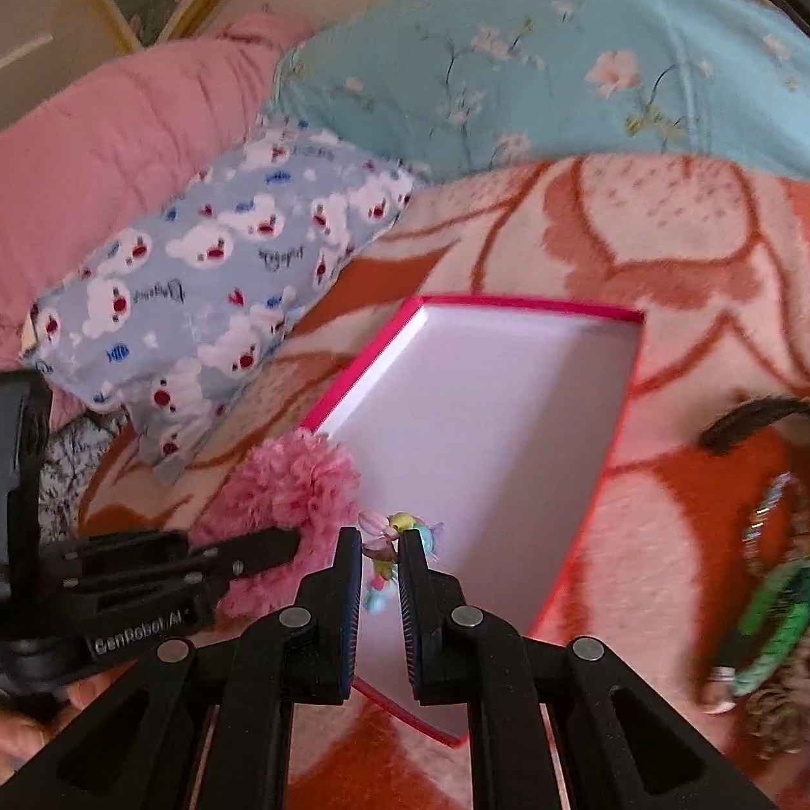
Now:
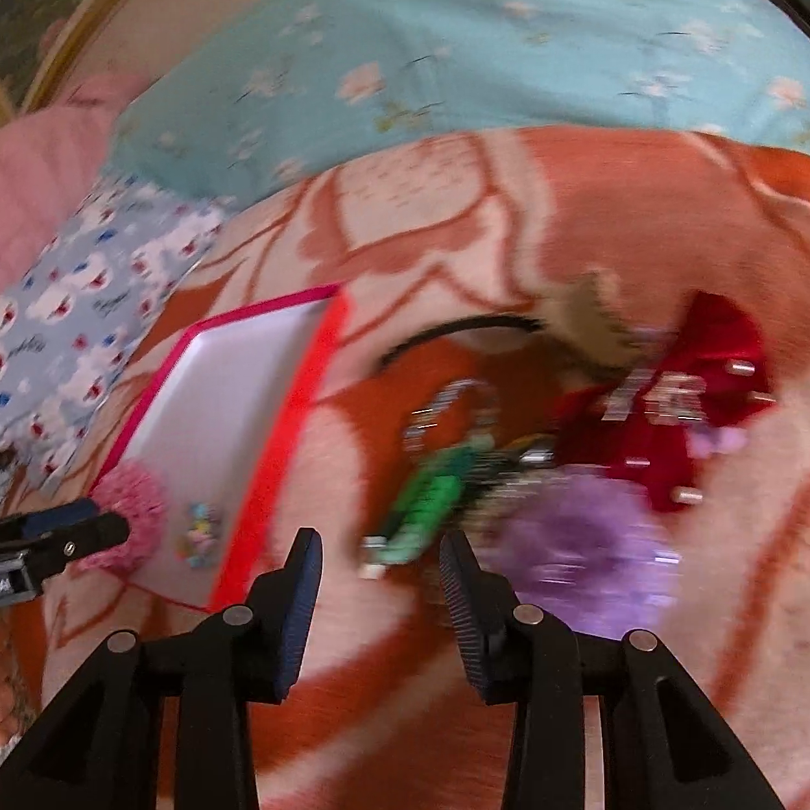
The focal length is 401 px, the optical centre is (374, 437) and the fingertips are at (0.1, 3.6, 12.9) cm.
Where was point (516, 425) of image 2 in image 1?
out of view
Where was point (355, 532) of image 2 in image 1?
[693, 651]
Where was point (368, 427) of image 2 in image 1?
[699, 515]
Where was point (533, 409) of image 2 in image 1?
out of view
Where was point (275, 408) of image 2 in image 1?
[559, 446]
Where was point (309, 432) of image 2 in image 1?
[627, 507]
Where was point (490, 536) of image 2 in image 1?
out of view
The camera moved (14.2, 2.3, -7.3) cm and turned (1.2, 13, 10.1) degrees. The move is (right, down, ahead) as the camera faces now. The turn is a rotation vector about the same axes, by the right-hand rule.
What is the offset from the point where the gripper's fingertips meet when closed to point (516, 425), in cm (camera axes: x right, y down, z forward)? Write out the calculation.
In image 1: out of view, so can't triangulate
Depth by eye ≈ 23.3 cm
Right of the camera ≈ 8.6 cm
Down from the camera ≈ -0.7 cm
Offset = (right, down, depth) - fingertips = (8.6, -0.7, 23.3) - (0.1, 3.6, 12.9) = (8.5, -4.3, 10.4) cm
Between the fingers? no
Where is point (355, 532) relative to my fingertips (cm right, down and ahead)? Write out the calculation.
In image 1: (693, 651)
Lens distortion: too large to triangulate
Depth by eye ≈ 22.4 cm
Right of the camera = (x - centre x) · depth / focal length = (355 - 374) · 22.4 / 401 = -1.1 cm
Down from the camera = (y - centre y) · depth / focal length = (532 - 437) · 22.4 / 401 = 5.3 cm
Offset = (right, down, depth) - fingertips = (-1.1, 5.3, 22.4) - (0.1, 3.6, 12.9) = (-1.2, 1.7, 9.5) cm
Between the fingers? no
